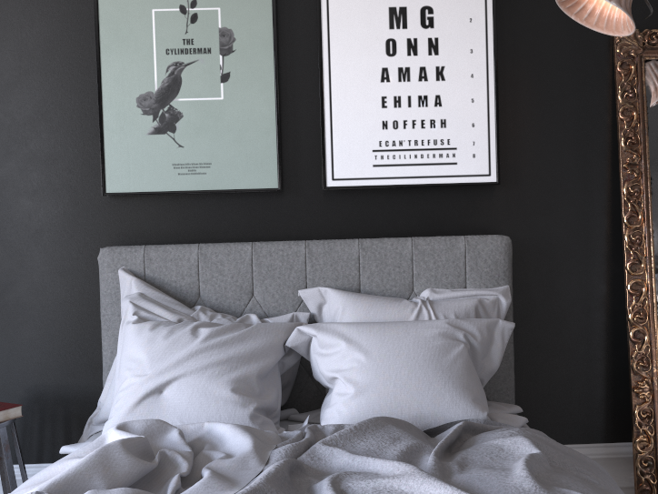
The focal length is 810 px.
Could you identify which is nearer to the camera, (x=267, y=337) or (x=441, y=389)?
(x=441, y=389)

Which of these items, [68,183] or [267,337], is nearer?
[267,337]

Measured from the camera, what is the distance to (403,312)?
3270 millimetres

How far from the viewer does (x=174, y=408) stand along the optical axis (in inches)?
113

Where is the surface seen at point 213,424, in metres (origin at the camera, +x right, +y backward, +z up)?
(-0.36, -2.53, -0.55)

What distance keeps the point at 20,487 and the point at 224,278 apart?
138 centimetres

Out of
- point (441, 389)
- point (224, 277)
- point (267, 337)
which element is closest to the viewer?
point (441, 389)

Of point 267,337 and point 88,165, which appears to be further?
point 88,165

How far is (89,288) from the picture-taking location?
364 centimetres

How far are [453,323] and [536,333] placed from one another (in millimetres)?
736

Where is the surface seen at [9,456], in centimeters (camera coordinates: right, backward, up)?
(-119, -305, -78)

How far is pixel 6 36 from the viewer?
3.60m

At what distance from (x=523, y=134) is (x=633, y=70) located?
0.55 m

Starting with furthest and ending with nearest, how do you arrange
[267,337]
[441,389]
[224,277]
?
[224,277], [267,337], [441,389]

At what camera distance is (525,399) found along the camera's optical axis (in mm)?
3649

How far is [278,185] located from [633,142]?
1573mm

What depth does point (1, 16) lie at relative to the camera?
360 centimetres

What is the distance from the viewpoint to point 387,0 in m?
3.54

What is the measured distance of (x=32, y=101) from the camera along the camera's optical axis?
3.61 metres

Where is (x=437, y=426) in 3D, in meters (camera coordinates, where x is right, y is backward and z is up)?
(0.38, -2.83, -0.63)

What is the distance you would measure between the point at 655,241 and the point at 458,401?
132cm

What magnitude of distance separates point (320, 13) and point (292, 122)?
1.61 feet

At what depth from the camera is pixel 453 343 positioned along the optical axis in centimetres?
299
